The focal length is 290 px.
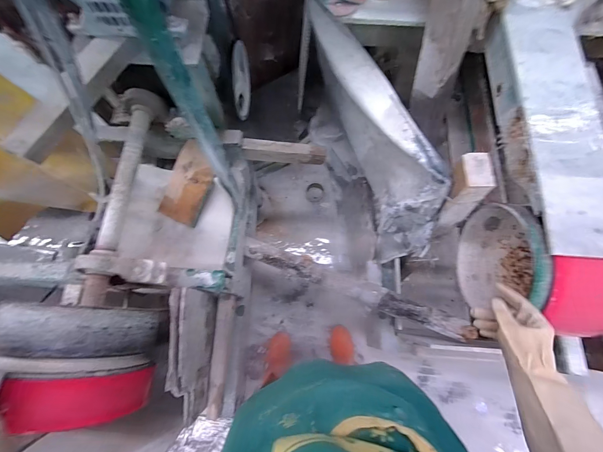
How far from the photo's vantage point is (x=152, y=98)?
70.9 centimetres

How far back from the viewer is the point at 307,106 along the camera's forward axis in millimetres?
1501

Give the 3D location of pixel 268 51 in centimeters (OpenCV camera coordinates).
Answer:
(-15.2, -80.4, 131.7)

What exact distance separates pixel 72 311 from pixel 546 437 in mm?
681

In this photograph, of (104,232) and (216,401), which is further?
(216,401)

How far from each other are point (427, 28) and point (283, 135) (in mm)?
872

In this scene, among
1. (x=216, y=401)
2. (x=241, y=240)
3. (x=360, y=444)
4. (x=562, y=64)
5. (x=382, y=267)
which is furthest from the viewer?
(x=382, y=267)

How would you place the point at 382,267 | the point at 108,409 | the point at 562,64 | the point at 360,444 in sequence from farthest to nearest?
the point at 382,267
the point at 562,64
the point at 108,409
the point at 360,444

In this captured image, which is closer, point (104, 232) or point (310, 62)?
point (104, 232)

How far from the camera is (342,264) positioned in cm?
119.7

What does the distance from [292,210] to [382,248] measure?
49.6cm

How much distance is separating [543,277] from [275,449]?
0.53 meters

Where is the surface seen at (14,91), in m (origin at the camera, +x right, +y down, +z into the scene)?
(-0.549, -0.258, 0.547)

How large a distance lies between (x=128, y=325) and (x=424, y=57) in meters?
0.93

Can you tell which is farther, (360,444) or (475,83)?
(475,83)

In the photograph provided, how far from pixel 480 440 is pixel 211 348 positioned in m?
0.97

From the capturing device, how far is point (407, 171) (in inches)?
31.10

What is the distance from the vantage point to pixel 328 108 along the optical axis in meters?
1.33

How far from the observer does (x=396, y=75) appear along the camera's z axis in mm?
1548

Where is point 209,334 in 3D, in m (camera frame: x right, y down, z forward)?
(-0.261, 0.307, 0.807)

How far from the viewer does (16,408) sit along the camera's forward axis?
41.3 cm

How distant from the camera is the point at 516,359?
38.7 centimetres

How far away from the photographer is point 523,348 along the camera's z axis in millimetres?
391
